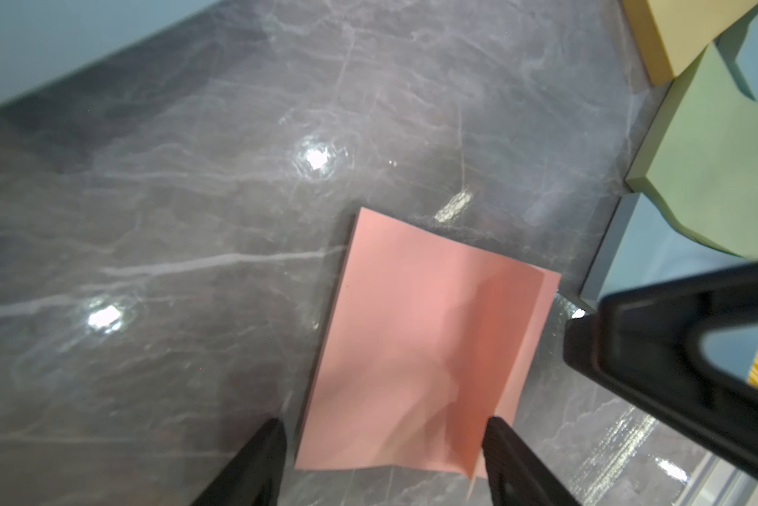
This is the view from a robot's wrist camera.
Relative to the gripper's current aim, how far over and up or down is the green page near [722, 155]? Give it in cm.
Right 16.8cm / up 6.6cm.
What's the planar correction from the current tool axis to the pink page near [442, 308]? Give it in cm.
Right 2.0cm / up 2.4cm.
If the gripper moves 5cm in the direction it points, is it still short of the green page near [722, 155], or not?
Yes.
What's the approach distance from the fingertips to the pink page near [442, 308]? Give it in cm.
2.9cm.
